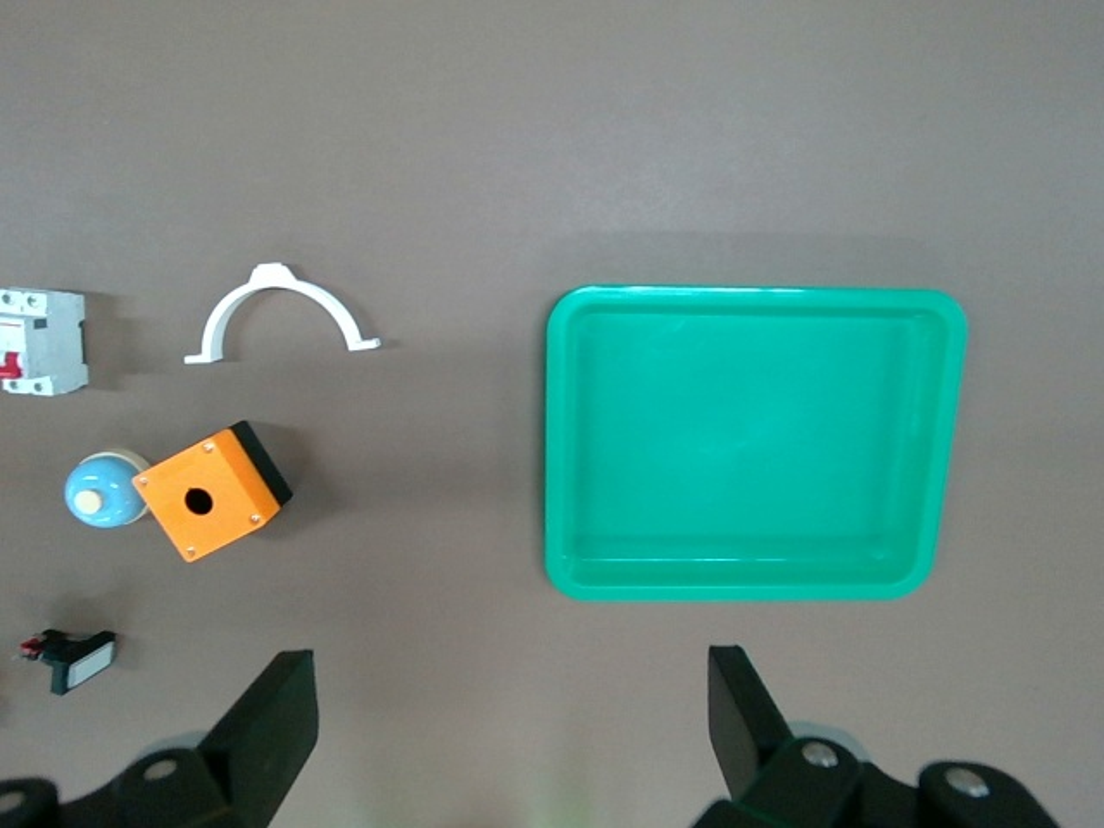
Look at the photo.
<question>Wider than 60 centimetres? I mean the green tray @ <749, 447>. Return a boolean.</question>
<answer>false</answer>
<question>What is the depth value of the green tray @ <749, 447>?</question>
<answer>The camera is separated from the green tray @ <749, 447> by 56.6 centimetres.</answer>
